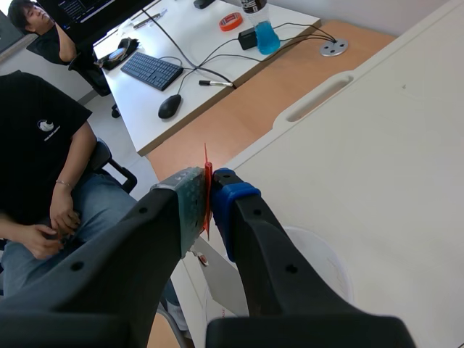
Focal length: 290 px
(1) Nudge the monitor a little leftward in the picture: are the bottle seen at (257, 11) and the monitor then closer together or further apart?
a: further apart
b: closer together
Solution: a
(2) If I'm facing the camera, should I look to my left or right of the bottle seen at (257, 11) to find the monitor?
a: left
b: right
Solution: b
